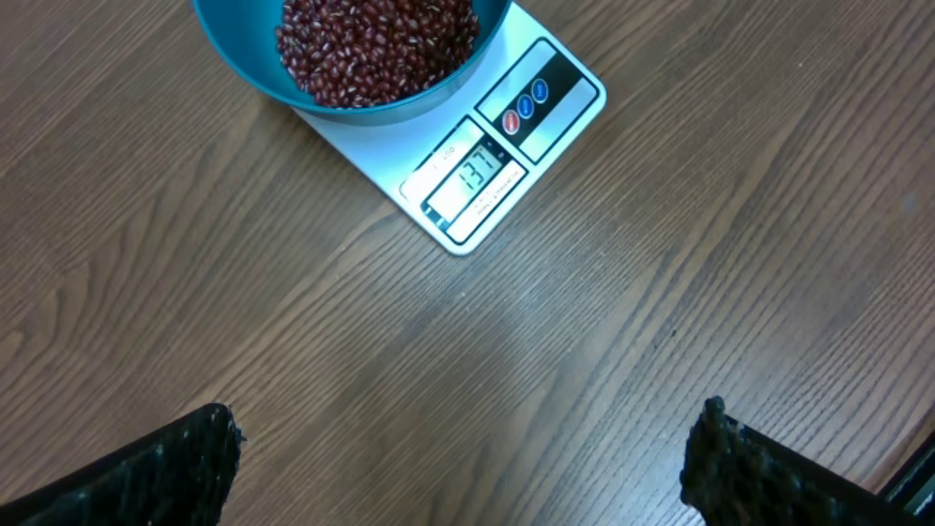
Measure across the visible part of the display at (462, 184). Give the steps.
Actual size ≈ 5.3 cm
Edges: (437, 212), (491, 153)
Size in pixels = √((491 − 437)² + (212 − 153)²) = 80 px
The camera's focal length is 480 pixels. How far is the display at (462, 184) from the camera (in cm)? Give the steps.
Distance from the camera = focal length × actual size ÷ size in pixels = 480 × 5.3 ÷ 80 = 31.8 cm
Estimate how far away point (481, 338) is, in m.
0.320
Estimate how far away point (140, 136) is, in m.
0.335
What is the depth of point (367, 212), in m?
0.328
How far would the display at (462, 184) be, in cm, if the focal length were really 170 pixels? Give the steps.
Distance from the camera = focal length × actual size ÷ size in pixels = 170 × 5.3 ÷ 80 = 11.3 cm
